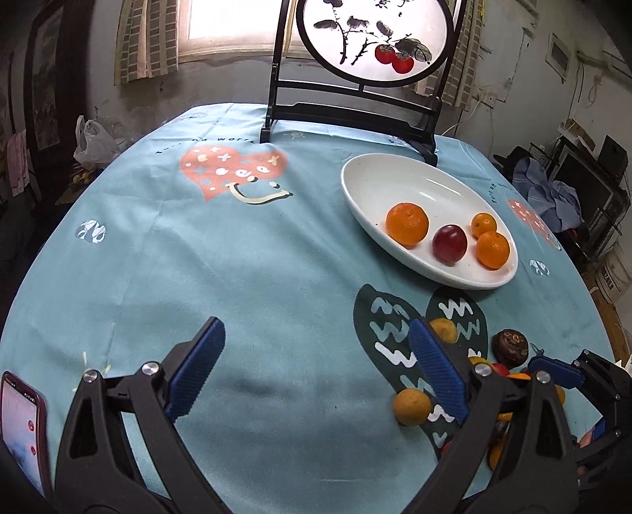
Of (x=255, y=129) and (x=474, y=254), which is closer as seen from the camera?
(x=474, y=254)

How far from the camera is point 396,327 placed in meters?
0.18

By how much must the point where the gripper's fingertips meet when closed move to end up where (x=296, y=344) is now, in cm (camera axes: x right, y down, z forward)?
(-1.4, 3.3, 3.4)

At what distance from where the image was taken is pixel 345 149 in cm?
39.9

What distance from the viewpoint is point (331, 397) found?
14.1 centimetres

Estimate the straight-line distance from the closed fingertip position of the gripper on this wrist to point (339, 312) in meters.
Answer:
0.06

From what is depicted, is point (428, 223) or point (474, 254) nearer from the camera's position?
point (428, 223)

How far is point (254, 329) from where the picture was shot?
0.17m

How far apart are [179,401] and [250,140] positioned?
0.42m

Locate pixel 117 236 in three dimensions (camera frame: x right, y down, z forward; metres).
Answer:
(-0.209, -0.015, 0.193)

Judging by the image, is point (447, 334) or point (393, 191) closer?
point (447, 334)

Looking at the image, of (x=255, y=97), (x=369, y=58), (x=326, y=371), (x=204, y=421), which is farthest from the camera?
(x=255, y=97)

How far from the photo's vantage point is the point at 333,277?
20.9 cm

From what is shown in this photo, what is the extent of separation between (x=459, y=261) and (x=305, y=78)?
1.01 meters

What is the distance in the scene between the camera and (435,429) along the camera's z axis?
125 millimetres

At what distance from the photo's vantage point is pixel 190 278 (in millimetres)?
184

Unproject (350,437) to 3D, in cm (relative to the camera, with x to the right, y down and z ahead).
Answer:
(2.2, 12.0, 12.2)

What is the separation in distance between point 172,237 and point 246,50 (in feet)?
3.33

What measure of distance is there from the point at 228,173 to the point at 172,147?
0.459ft

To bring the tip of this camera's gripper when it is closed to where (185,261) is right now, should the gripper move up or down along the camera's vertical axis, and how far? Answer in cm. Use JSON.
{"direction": "up", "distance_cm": 2.5}

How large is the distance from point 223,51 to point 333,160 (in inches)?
36.14

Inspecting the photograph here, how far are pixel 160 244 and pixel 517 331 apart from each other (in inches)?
14.31

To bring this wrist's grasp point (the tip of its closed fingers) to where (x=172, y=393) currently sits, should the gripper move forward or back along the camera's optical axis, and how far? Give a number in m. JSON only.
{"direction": "back", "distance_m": 0.072}

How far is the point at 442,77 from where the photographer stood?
364 mm

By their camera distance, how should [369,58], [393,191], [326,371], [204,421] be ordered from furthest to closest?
[369,58] → [393,191] → [326,371] → [204,421]

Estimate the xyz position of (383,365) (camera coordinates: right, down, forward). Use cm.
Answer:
(5.1, 8.5, 16.2)

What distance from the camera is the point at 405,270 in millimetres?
228
